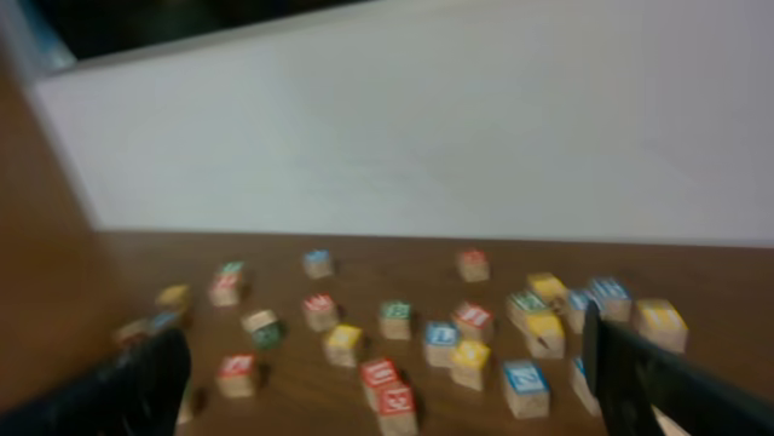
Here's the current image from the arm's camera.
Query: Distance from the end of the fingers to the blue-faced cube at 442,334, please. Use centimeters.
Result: Roughly 32.4 cm
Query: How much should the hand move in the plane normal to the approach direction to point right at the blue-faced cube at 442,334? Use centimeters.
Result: Right: 5.8 cm; down: 20.5 cm
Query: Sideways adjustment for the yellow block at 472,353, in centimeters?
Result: Right: 8.3 cm
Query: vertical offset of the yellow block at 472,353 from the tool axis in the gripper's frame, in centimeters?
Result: Down: 20.0 cm
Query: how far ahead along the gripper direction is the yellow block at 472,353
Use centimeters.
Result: Roughly 21.2 cm
